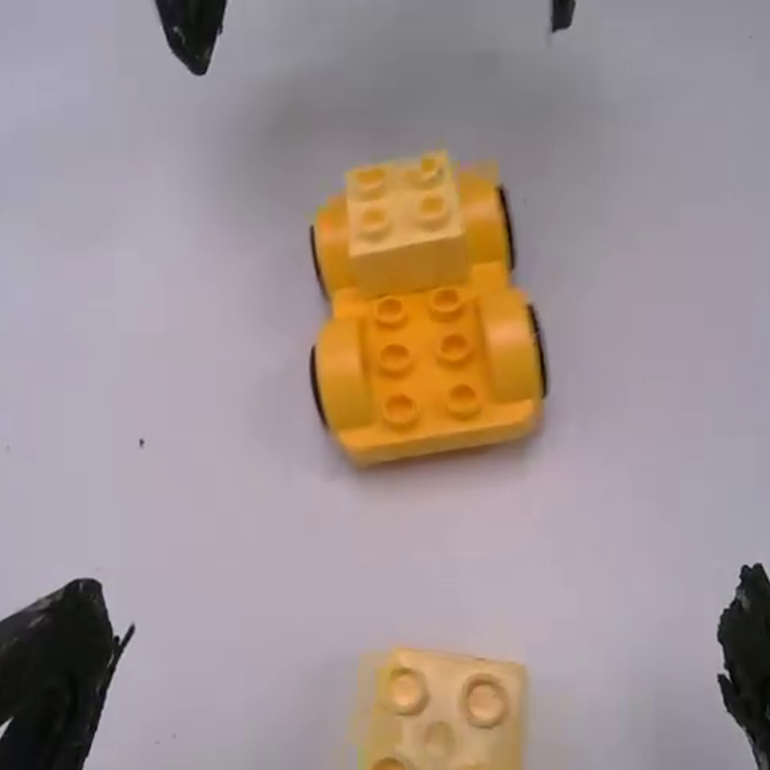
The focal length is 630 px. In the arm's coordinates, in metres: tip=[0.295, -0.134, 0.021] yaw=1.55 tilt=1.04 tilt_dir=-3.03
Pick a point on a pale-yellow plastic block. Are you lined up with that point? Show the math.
Pale-yellow plastic block: pixel (446, 708)
Where the gripper would land, going straight down: (456, 660)
Error right in the image: about -0.002 m
Error up in the image: about -0.009 m
Image right, in the arm's axes = (cos(yaw), sin(yaw)) = (cos(1.55), sin(1.55)) = (0.021, 1.000)
Image up, in the arm's axes = (-sin(yaw), cos(yaw)) = (-1.000, 0.021)
Move = error right * image right + error up * image up = -0.002 * (0.021, 1.000) + (-0.009) * (-1.000, 0.021) = (0.009, -0.002) m
Goal = tip + move = (0.295, -0.134) + (0.009, -0.002) = (0.304, -0.136) m
Distance to move = sqrt(0.009^2 + (-0.002)^2) = 0.009 m
Lined up (within 0.02 m)? 0.009 < 0.02, so yes
